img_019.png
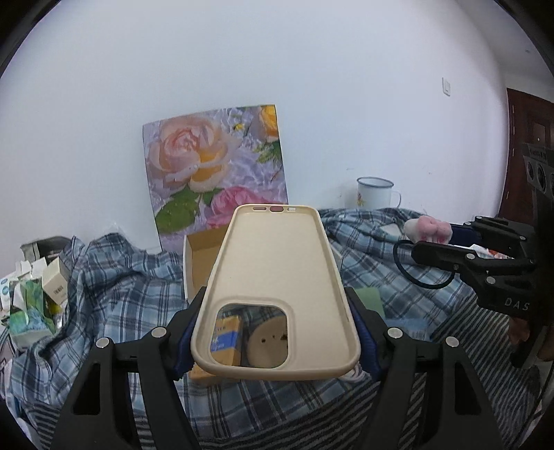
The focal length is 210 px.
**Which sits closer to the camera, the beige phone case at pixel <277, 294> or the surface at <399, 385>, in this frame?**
The surface at <399, 385>

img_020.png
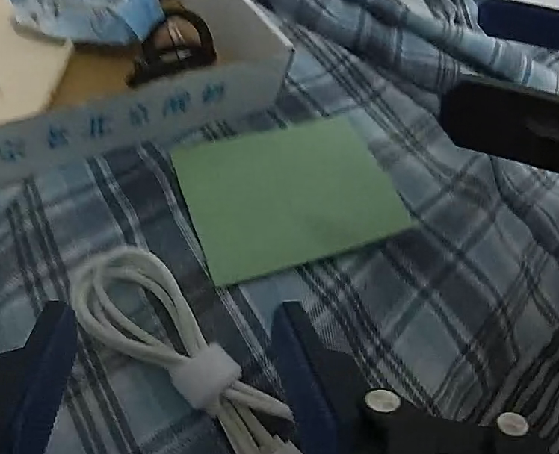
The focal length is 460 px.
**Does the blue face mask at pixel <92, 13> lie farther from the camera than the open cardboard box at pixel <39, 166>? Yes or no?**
Yes

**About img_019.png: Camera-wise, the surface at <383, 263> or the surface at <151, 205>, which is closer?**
The surface at <383, 263>

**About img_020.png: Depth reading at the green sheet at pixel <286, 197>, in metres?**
0.201 meters

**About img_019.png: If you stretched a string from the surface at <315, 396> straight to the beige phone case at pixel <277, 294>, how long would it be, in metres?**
0.159 meters

